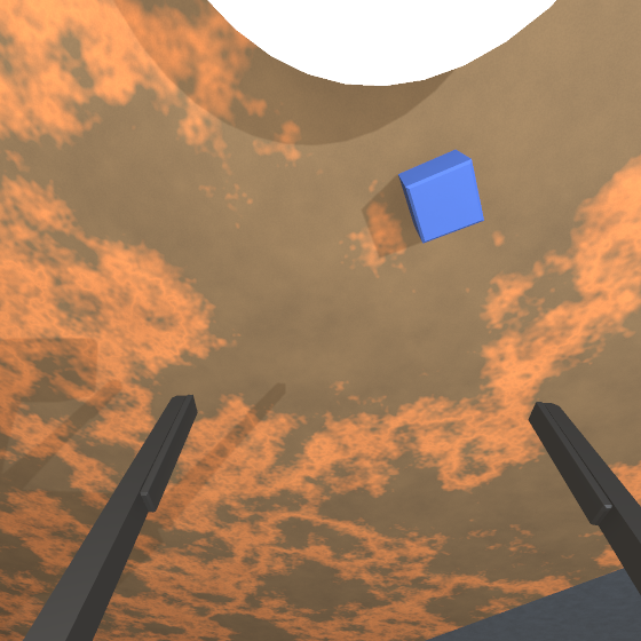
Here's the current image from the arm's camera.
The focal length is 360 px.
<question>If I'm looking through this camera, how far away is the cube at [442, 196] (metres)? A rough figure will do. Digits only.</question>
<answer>0.18</answer>
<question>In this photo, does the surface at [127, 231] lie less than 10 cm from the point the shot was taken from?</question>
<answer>Nope.</answer>
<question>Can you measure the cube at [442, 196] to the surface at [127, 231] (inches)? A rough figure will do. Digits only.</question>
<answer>8</answer>
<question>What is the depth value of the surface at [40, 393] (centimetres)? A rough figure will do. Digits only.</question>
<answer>32</answer>
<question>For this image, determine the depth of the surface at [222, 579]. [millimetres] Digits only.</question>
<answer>524</answer>
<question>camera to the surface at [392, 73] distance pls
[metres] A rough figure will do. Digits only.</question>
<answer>0.14</answer>
